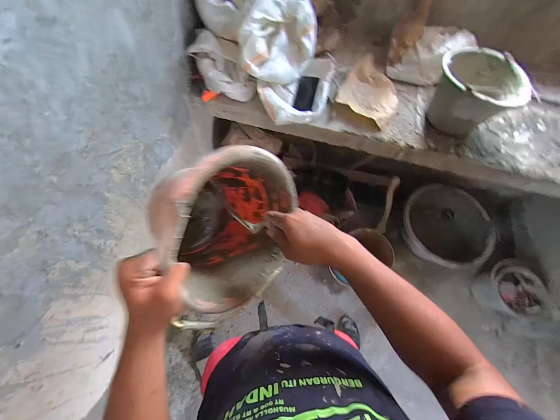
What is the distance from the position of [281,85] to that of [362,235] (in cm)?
93.2

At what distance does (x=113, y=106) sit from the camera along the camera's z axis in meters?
0.569

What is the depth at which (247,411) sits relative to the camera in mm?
302

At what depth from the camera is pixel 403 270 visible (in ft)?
5.251

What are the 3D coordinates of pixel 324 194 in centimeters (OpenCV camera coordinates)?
(27.3, -9.3, 145.7)

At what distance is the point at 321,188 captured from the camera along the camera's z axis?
57.52 inches

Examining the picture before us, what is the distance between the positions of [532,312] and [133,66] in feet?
6.248

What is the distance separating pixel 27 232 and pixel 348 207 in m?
1.291

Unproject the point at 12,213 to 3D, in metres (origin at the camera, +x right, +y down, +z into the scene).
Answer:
(-0.461, 0.006, 0.412)

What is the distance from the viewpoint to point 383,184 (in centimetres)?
127.3

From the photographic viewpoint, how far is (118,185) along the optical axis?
25.25 inches

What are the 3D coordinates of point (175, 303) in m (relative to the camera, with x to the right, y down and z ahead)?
(-0.136, 0.122, 0.312)

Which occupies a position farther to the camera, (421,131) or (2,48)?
(421,131)

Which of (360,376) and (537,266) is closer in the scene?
(360,376)

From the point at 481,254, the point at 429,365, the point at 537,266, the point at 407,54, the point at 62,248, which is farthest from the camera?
the point at 537,266

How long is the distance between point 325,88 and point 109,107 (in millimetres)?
669

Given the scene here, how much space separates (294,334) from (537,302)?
1.459 meters

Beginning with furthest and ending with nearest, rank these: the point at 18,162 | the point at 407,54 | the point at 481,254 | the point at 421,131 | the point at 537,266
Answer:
the point at 537,266 → the point at 481,254 → the point at 407,54 → the point at 421,131 → the point at 18,162

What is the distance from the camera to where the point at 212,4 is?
2.387ft

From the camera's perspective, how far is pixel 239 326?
1.363m

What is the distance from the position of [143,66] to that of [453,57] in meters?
0.894

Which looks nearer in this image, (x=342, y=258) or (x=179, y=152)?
(x=342, y=258)

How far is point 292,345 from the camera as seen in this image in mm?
405
